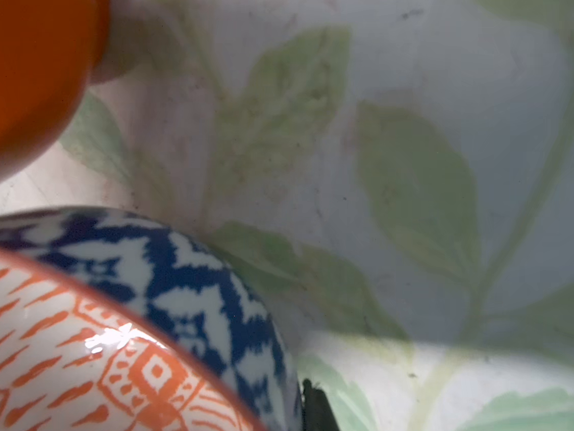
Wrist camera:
- How far left or right, up or down, and forward or back must the fingertips move to reach the orange bowl at column 3, row 23? (in cm)
= 5.3 to the left, 8.8 up and 0.8 forward
